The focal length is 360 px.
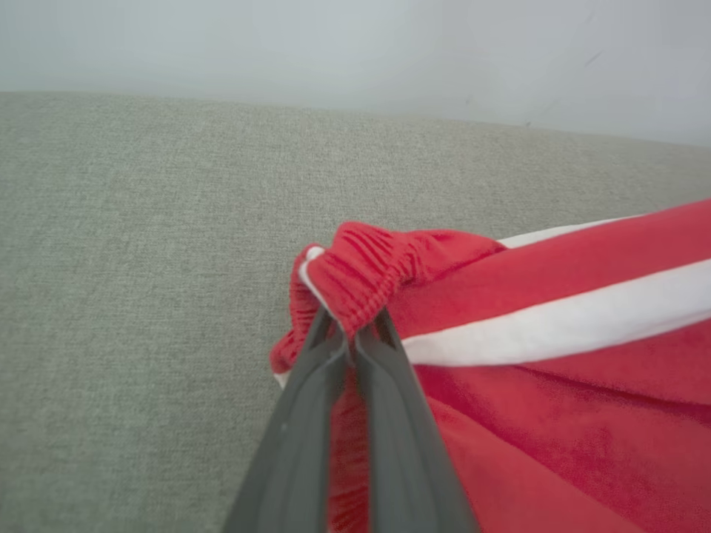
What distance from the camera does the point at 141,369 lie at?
0.127 meters

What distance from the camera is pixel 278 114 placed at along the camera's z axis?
23.0cm

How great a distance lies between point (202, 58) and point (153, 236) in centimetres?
26.4

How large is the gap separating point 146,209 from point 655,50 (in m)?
0.496

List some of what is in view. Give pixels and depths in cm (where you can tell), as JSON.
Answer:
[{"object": "gathered elastic waistband", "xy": [377, 267]}, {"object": "pale wall", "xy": [347, 44], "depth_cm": 33.8}]

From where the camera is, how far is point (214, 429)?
0.121 m

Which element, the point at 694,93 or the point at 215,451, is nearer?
the point at 215,451

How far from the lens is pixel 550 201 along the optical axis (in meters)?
0.209

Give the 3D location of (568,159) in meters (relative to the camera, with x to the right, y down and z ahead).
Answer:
(0.142, -0.072, 0.242)

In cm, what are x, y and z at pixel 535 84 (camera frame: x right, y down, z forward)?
(19.5, -19.7, 38.8)

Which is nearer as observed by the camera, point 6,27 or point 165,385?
point 165,385

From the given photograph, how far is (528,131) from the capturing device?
25.9cm

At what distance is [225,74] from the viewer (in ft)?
1.157

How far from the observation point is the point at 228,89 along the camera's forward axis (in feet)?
1.197

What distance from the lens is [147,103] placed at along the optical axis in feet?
0.732

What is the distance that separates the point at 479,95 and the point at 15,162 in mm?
406

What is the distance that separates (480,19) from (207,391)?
0.378 metres

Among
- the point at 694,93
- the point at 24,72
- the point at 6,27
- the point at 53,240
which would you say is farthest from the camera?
the point at 694,93
